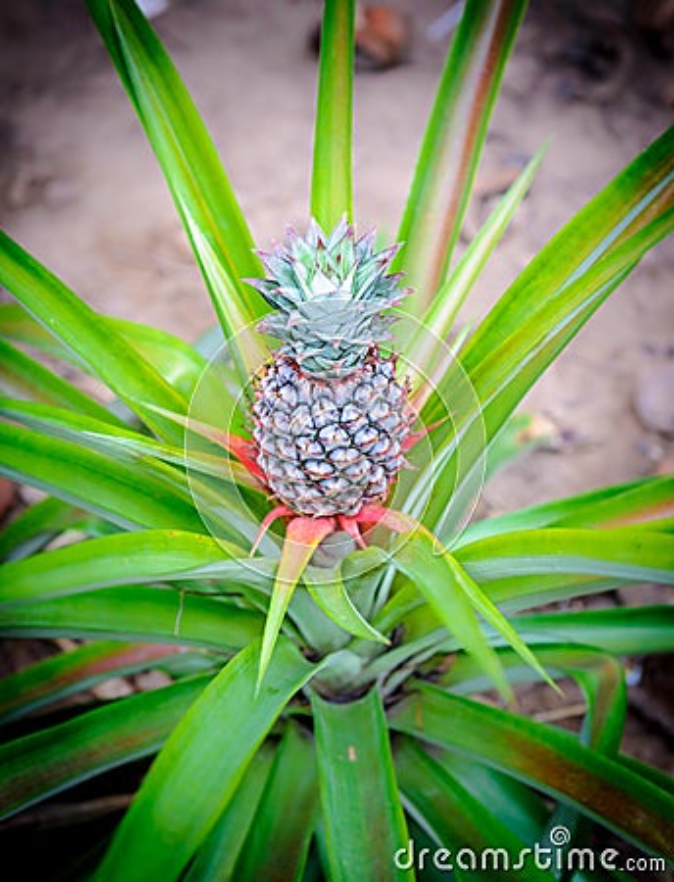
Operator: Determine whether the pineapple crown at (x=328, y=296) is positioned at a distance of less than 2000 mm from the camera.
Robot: yes
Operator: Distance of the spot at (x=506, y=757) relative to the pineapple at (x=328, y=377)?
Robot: Estimated: 307 mm.
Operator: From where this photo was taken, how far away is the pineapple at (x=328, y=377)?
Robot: Looks like 748 mm.
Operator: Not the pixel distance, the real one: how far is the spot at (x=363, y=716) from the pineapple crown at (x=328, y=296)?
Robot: Close to 318 mm.
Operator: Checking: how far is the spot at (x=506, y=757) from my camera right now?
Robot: It's roughly 844 mm from the lens.
